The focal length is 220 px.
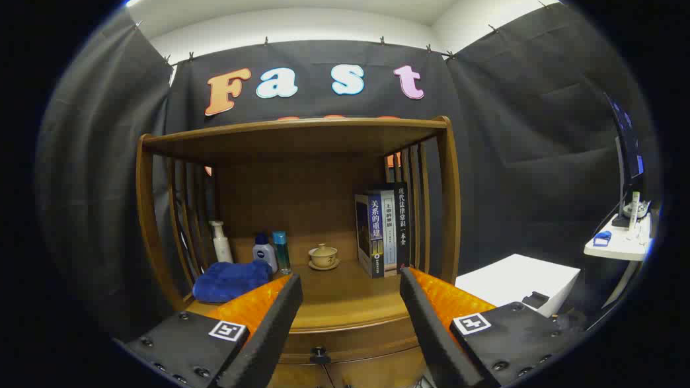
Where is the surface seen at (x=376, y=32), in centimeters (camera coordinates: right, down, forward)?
(23.6, -142.1, 118.9)

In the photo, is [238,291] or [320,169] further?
[320,169]

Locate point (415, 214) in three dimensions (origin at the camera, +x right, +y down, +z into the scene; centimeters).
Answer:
(17.0, 5.8, 50.2)

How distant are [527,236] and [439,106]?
3.556 ft

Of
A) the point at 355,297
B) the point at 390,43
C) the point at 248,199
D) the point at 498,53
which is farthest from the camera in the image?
the point at 390,43

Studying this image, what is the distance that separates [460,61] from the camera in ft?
3.807

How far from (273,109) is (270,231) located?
738 mm

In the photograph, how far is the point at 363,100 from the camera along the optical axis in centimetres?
110.9

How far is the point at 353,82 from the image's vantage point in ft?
3.604

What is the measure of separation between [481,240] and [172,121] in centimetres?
195.2

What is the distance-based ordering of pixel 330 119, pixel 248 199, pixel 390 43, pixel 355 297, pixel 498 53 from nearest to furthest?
pixel 330 119 → pixel 355 297 → pixel 248 199 → pixel 498 53 → pixel 390 43

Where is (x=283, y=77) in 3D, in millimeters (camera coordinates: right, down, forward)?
(-345, -744, 1006)

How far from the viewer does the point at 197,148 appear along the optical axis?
349mm

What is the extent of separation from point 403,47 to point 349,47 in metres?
0.431

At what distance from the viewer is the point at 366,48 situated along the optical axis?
1.122 m

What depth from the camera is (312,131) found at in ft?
1.152

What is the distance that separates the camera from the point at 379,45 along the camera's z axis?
114.4 cm

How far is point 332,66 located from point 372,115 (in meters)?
0.434

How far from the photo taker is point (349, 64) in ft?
3.596

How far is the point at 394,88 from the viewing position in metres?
1.153

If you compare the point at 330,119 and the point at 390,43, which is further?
the point at 390,43

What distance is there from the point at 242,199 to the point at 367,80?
1.034 meters

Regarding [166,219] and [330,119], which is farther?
[166,219]
